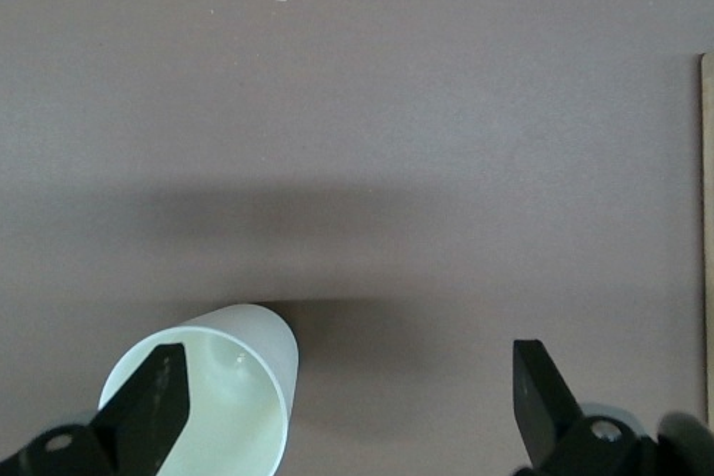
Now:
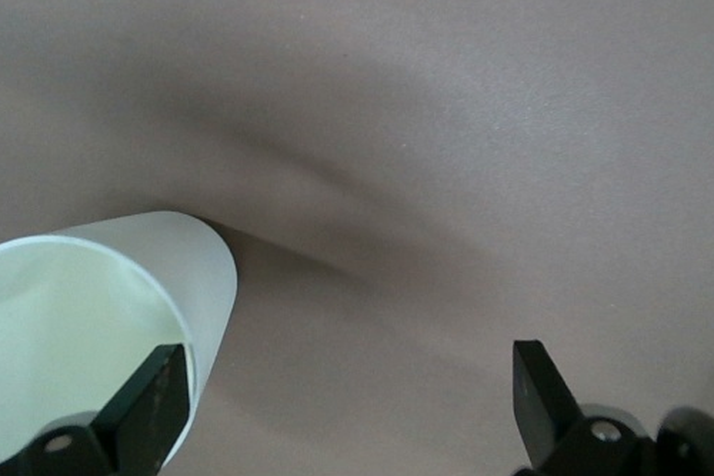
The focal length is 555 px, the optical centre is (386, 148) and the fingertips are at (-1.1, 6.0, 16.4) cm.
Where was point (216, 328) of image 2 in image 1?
[290, 369]
